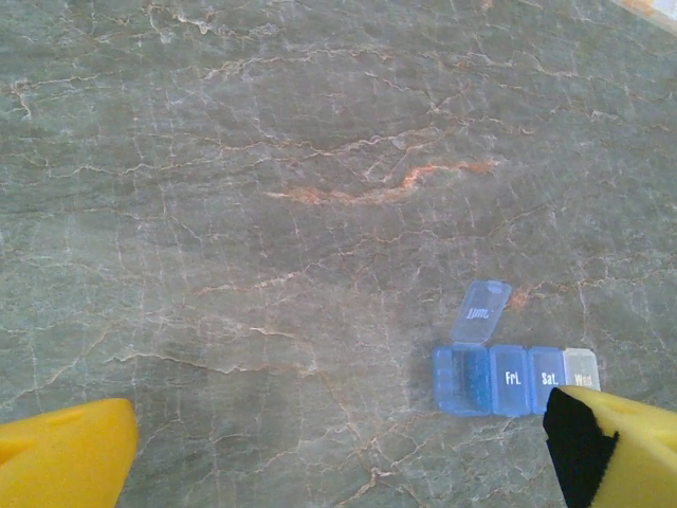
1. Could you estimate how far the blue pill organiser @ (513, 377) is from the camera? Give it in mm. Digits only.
245
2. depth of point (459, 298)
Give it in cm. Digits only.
27.3
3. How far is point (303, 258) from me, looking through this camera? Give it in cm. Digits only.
24.2
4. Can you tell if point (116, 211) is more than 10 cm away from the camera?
yes
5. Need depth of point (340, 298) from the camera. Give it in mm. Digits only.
244
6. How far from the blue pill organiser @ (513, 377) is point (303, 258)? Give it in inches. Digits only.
5.6
